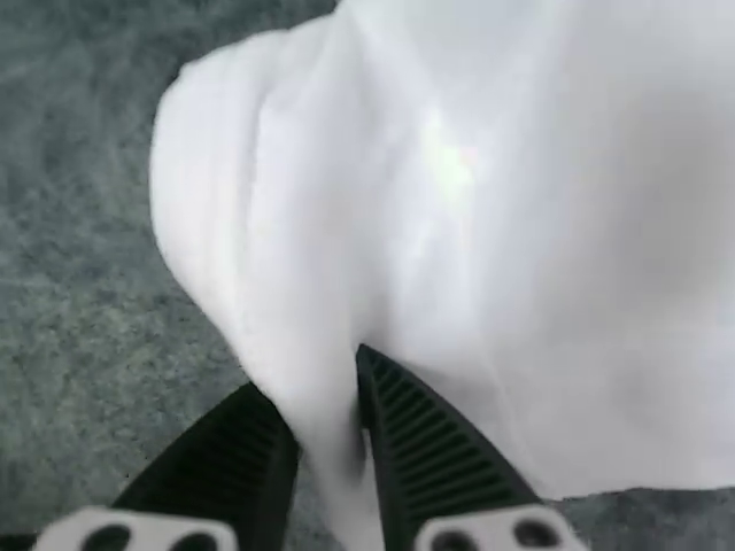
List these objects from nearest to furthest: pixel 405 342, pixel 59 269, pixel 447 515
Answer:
pixel 447 515, pixel 59 269, pixel 405 342

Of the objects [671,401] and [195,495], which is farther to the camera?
[671,401]

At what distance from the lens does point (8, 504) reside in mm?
131

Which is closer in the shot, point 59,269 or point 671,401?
point 59,269

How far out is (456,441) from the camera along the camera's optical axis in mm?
105

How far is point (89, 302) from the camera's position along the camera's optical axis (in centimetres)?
11.3

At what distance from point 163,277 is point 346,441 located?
59mm

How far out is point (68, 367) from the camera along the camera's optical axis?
0.12 metres

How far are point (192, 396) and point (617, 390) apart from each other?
10.9 centimetres

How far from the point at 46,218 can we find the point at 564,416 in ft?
0.43

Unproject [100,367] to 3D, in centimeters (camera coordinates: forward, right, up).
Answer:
(11.9, -6.4, -2.1)

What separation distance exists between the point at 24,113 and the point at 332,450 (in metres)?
0.10

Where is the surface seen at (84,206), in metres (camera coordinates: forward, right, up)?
(0.105, -0.060, 0.014)

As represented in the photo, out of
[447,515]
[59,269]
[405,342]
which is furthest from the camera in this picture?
[405,342]

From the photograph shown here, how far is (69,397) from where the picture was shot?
0.12 m

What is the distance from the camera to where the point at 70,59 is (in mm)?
95

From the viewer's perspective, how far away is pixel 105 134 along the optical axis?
101mm

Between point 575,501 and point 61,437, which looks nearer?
point 61,437

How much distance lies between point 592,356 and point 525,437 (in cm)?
2.9

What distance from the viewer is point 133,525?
7.7cm

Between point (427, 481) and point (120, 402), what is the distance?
75mm

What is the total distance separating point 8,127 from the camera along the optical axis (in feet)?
0.32

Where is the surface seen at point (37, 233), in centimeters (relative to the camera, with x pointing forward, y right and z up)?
(10.7, -7.0, 0.9)
